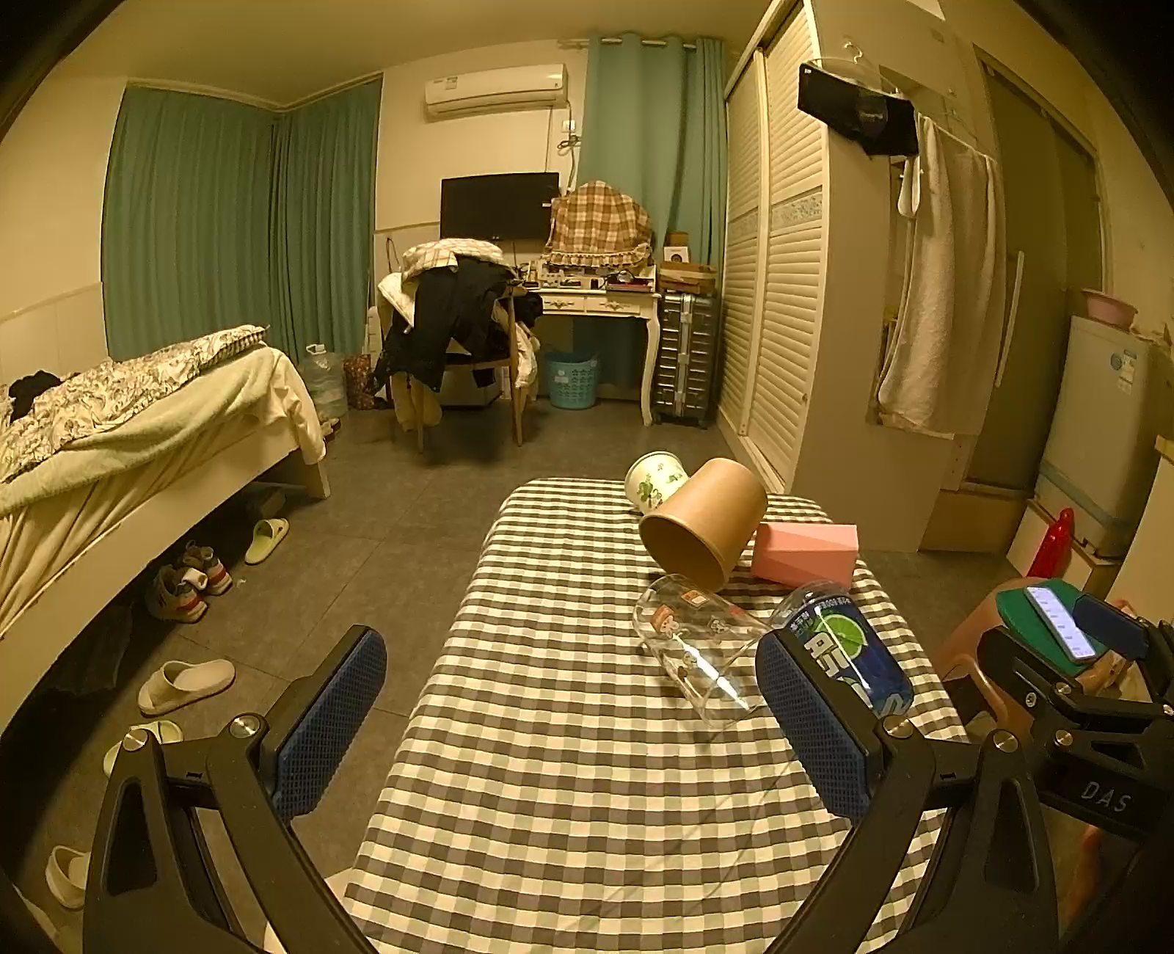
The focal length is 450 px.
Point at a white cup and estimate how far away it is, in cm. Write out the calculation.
Pixel: (658, 475)
Endpoints: (629, 499), (677, 458)
Span in pixels = √((677 − 629)² + (499 − 458)²) = 63 px
Actual span ≈ 6.8 cm
Distance = focal length × actual span ÷ span in pixels = 450 × 6.8 ÷ 63 = 48.6 cm
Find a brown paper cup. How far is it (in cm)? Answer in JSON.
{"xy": [698, 531], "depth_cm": 32.9}
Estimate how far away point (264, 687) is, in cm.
78.1
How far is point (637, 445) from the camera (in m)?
2.125
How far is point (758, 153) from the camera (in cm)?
143.6
